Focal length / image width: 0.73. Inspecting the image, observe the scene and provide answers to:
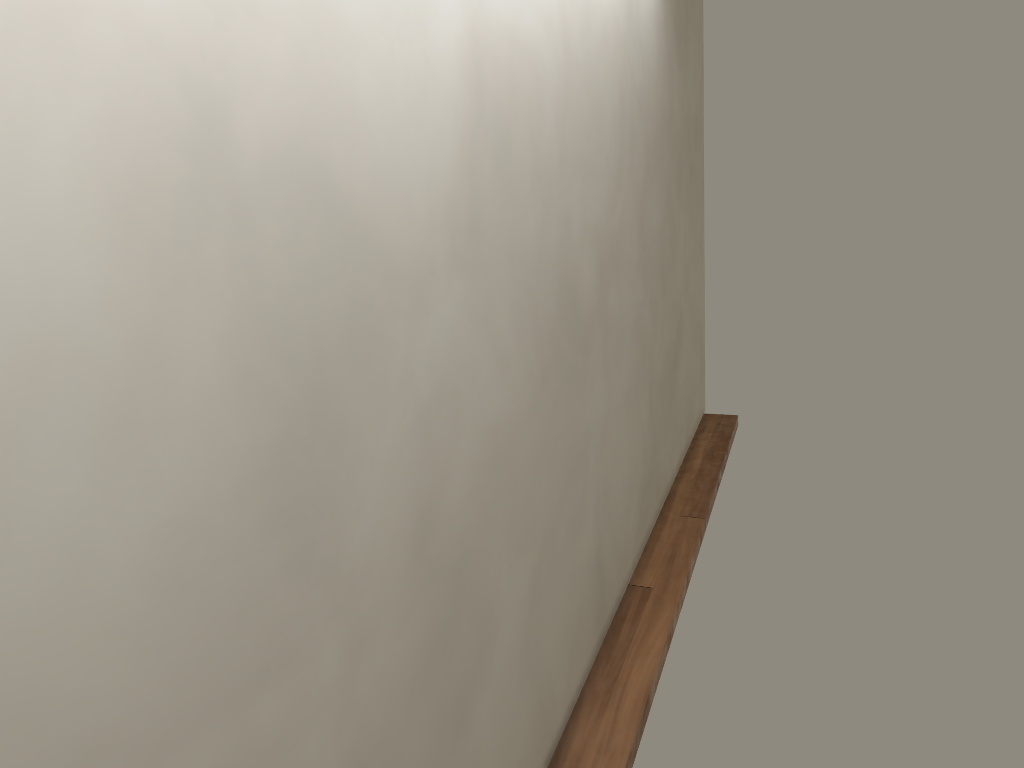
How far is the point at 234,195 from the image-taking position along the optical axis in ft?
2.167

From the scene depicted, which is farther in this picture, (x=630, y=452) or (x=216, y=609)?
(x=630, y=452)

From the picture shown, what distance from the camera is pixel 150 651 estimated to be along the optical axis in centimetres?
59.6

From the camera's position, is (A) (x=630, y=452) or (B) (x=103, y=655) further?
(A) (x=630, y=452)

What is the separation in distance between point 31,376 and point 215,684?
0.321m

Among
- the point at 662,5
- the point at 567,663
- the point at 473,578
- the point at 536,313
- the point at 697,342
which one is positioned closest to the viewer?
the point at 473,578

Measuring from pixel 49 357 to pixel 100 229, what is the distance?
10.0 cm

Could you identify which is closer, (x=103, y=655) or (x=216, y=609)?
(x=103, y=655)

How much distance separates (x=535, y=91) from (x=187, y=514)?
983 millimetres

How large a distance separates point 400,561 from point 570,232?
0.829 metres

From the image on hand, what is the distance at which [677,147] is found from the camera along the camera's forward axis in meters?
2.567

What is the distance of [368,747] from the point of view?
89.8 cm

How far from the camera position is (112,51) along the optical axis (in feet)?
1.783

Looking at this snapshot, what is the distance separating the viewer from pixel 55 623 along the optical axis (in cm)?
52.0

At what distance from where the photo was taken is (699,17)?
2.879m

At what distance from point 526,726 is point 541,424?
1.849 feet

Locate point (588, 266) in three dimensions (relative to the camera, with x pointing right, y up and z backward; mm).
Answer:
(168, 259, -1657)

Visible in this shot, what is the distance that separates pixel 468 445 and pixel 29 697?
68.1 centimetres

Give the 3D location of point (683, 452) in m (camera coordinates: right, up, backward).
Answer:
(0.667, -0.267, -2.928)

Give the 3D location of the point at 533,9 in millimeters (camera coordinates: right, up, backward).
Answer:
(37, 645, -1296)

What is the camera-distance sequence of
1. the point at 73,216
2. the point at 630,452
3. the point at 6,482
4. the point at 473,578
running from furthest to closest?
the point at 630,452, the point at 473,578, the point at 73,216, the point at 6,482

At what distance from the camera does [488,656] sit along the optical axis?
122.4 cm

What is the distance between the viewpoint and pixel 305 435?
30.12 inches
